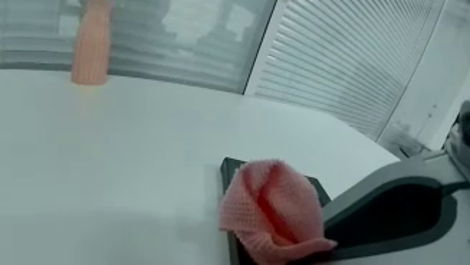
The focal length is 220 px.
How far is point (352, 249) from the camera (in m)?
0.09
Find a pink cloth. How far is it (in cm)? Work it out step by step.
Position in the image: (272, 208)
Opposite edges: (249, 163), (288, 261)
Apparent size = sqrt((288 - 249)^2 + (261 - 163)^2) = 105 px
True size ≈ 4.9 cm
Depth = focal length * true size / apparent size = 220 * 4.9 / 105 = 10.3 cm
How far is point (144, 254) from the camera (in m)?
0.12
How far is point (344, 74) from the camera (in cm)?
71.0
